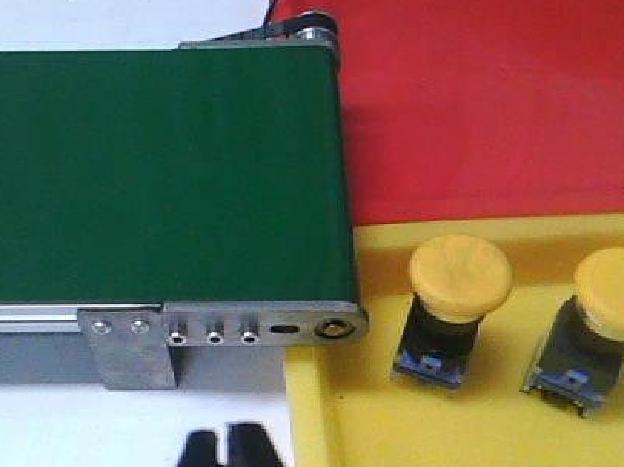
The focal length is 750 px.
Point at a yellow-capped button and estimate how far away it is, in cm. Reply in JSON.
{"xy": [458, 271], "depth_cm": 29.0}
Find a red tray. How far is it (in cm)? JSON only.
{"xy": [520, 82], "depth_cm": 45.3}
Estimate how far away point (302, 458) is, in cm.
29.8
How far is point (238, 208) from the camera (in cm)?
32.1
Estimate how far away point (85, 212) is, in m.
0.322
